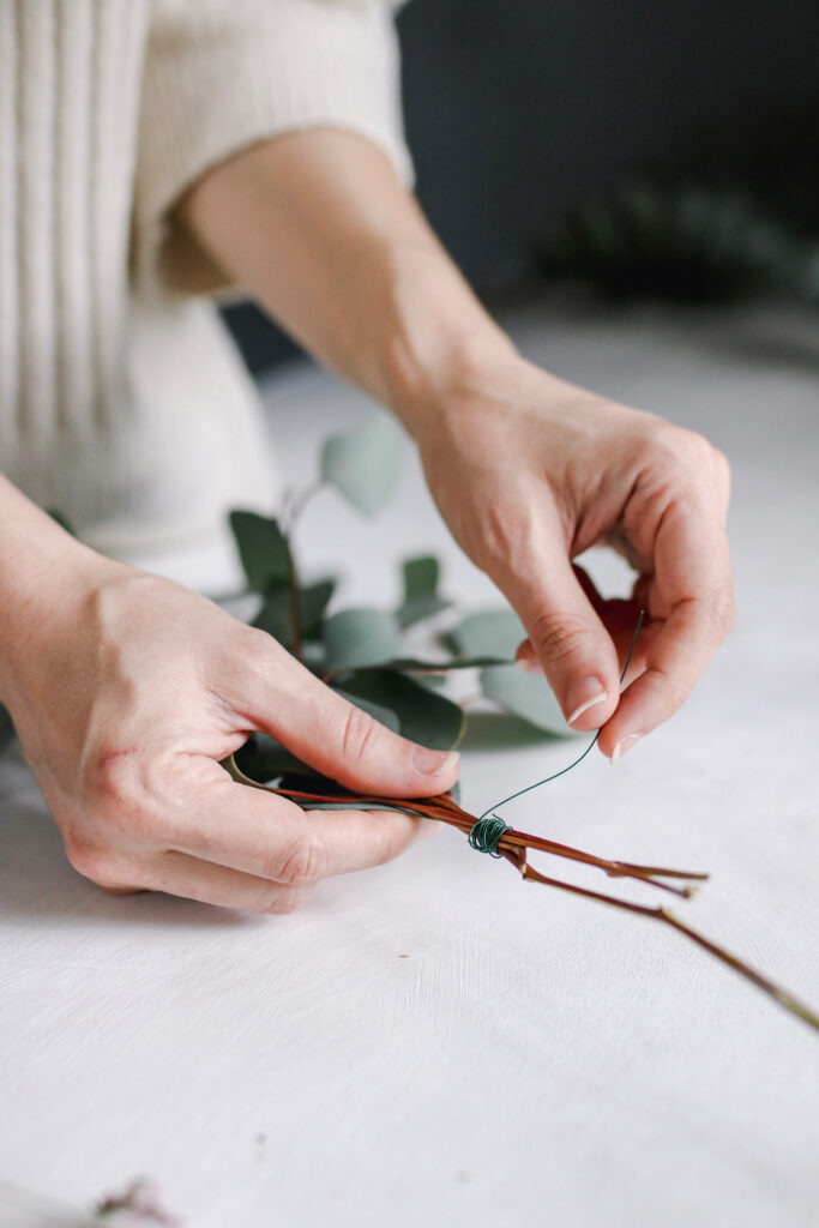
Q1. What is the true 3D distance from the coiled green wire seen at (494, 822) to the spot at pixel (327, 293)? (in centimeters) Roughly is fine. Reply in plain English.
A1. About 27 centimeters.

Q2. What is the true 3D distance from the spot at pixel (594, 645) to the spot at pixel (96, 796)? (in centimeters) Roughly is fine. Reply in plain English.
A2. About 15 centimeters.

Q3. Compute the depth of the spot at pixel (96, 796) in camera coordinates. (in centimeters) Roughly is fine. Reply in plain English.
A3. I'd estimate 47 centimeters.

